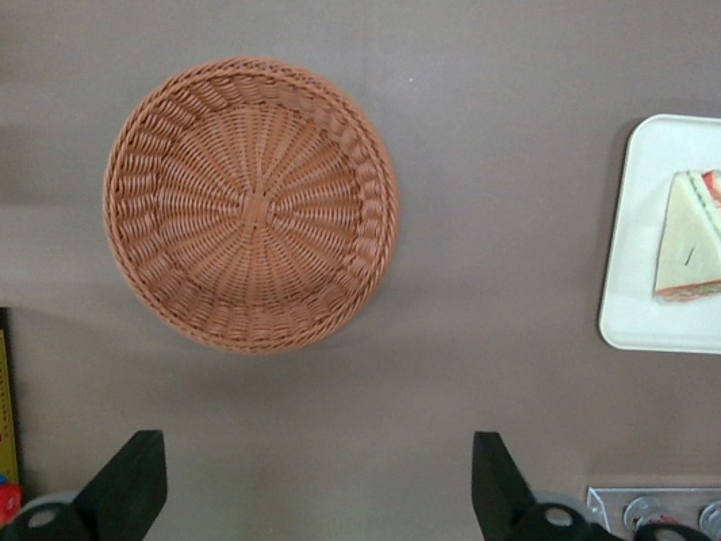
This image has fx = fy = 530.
1. For my depth test, please say which of the spot at pixel (275, 99) and the spot at pixel (506, 390) is the farther object.
spot at pixel (506, 390)
2. how far away is the spot at pixel (622, 121) from the spot at pixel (275, 99)
Measure in mm. Number only.
374
3. How far from the camera would you say the spot at pixel (622, 121) is (mm)? Number only.
568
4. What's the camera depth reading for the spot at pixel (221, 127) (mm)? Number only.
547
5. How distant is the spot at pixel (6, 303) from the spot at pixel (149, 313) (mm)? Number only.
160
6. please estimate depth for the spot at pixel (102, 264)
Measure in mm. Number only.
583
